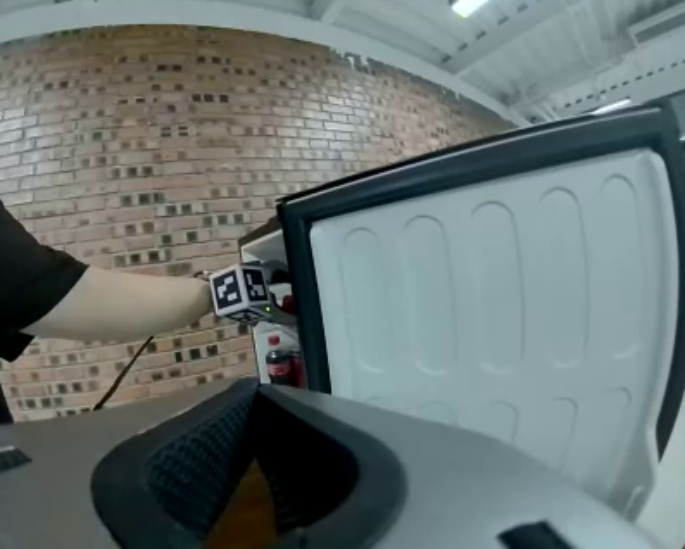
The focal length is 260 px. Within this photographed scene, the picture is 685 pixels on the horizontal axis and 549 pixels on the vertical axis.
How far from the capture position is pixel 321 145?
4.354ft

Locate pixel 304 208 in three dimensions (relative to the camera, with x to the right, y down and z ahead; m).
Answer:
(-0.039, -0.072, 0.276)

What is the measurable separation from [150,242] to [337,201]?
952 millimetres

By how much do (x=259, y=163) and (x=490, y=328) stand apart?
1.18m

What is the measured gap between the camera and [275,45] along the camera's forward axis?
1169 mm

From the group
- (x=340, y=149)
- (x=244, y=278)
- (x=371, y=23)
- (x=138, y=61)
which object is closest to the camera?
(x=244, y=278)

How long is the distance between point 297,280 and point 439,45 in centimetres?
314.5

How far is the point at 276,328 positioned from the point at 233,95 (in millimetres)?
1147

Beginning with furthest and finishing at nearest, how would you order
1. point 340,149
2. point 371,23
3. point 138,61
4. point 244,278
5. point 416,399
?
1. point 371,23
2. point 340,149
3. point 138,61
4. point 244,278
5. point 416,399

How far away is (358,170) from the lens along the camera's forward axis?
1473mm

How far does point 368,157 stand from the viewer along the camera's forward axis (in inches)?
60.10

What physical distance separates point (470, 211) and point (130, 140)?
4.036ft

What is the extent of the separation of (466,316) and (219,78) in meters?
1.44

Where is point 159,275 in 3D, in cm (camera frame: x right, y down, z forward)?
(-72.2, 1.7, 86.6)

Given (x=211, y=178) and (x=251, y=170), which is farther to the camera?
(x=251, y=170)

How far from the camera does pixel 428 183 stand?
232 millimetres

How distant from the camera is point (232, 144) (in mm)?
1039

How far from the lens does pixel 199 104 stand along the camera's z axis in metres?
0.94

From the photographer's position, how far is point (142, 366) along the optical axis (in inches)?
31.93

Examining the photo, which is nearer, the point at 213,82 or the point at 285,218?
the point at 285,218

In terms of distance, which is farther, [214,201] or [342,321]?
[214,201]

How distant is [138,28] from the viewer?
0.70 meters

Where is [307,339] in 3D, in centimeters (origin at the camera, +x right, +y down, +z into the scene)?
(-3.7, 7.3, 29.2)
